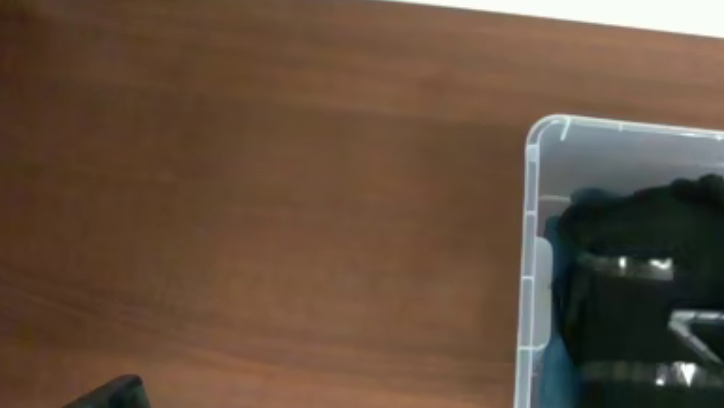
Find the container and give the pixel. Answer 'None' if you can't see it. (523, 343)
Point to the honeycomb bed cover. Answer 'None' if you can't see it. None
